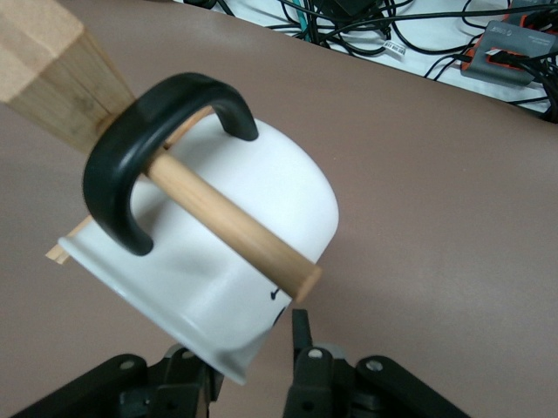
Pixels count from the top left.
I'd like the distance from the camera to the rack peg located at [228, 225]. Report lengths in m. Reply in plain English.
Its depth is about 0.084 metres.
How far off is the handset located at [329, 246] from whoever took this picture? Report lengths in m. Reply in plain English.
This photo doesn't show any handset.
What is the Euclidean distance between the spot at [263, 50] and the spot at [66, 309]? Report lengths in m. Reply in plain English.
~0.397 metres
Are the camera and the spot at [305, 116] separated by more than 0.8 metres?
no
